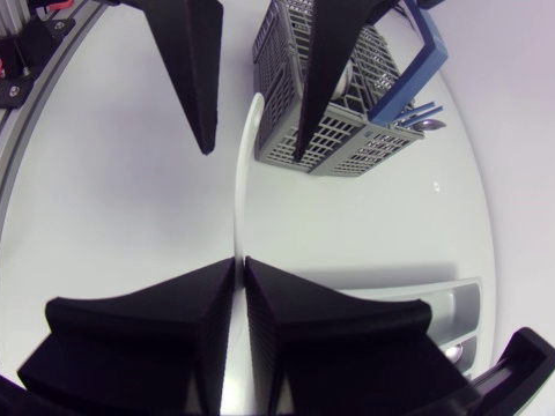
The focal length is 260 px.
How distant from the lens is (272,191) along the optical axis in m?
0.284

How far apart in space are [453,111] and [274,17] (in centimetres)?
60.1

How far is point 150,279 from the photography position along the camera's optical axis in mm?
211

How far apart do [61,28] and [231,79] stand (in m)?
0.251

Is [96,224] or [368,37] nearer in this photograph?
[96,224]

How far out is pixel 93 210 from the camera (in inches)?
8.06

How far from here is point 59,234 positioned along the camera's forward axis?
0.185 metres

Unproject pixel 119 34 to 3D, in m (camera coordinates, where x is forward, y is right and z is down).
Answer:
(0.268, -0.221, -0.254)

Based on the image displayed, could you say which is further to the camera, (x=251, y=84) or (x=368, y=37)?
(x=251, y=84)

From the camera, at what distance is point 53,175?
19.4 centimetres

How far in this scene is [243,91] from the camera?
1.020 ft

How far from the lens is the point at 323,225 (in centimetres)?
29.6

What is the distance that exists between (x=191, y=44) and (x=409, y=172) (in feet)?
1.318

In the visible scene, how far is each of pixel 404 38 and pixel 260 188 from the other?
739 mm

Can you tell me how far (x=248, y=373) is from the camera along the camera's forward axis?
21.8 centimetres

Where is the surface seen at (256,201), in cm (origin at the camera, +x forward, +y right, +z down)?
(27.3, -2.2, -0.7)

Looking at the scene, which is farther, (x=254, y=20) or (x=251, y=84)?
(x=254, y=20)
